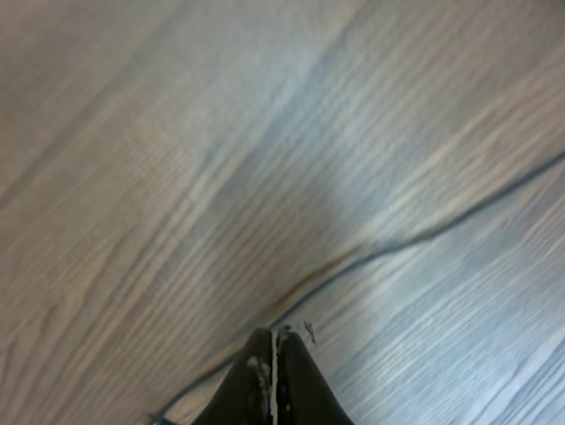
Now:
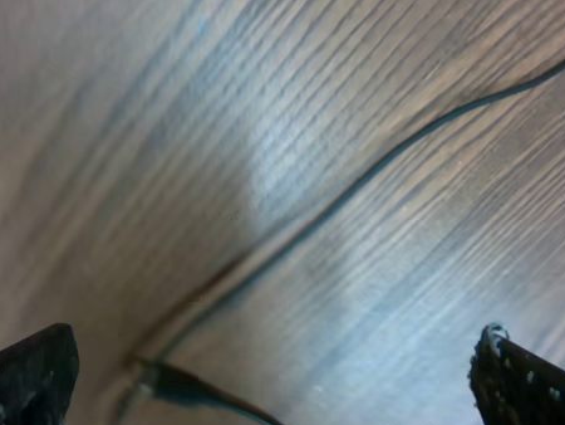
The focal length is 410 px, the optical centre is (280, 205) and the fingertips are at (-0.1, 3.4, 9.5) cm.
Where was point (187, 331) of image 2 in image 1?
[178, 397]
